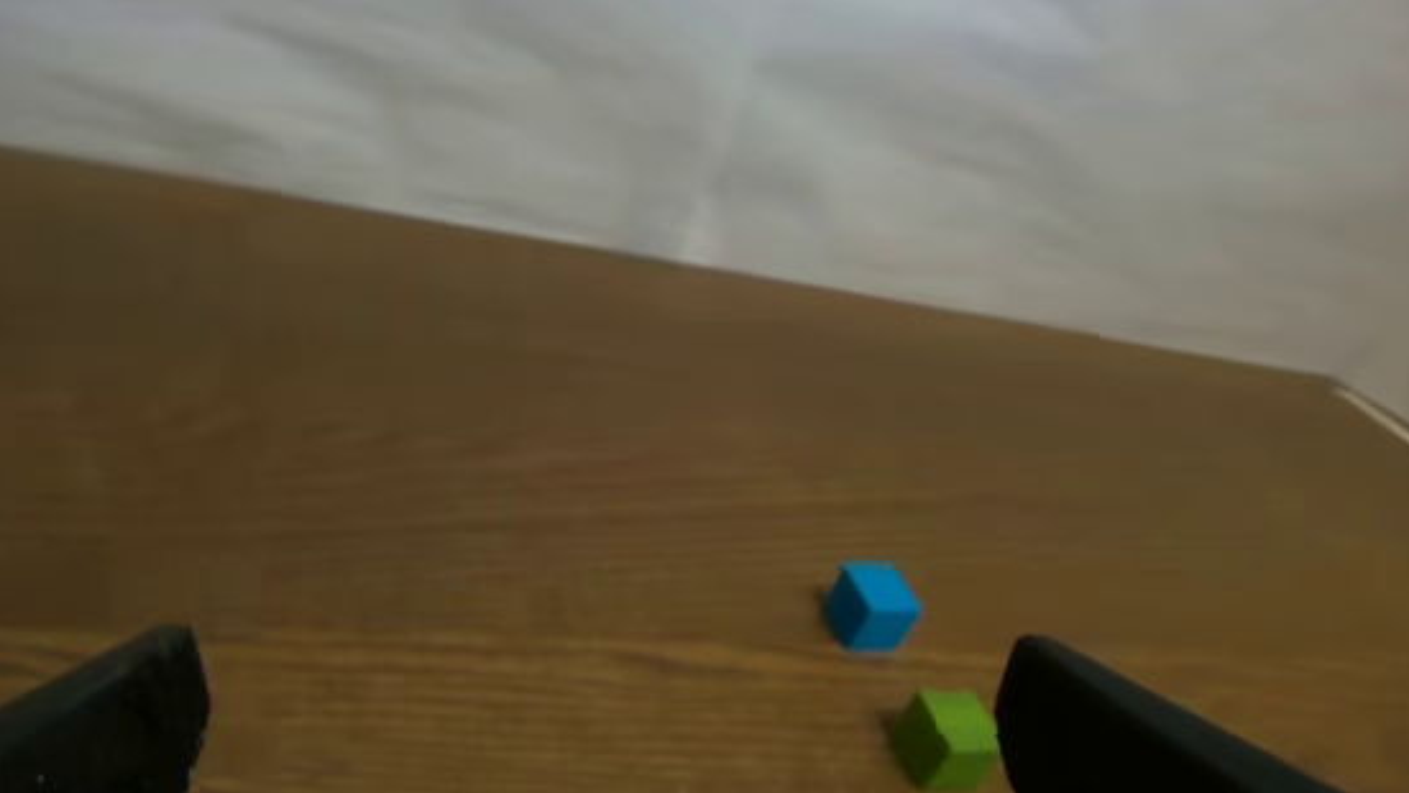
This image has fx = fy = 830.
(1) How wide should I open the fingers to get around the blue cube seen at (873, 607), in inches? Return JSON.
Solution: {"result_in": 1.5}
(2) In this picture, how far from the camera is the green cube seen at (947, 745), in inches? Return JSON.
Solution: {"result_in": 11.7}
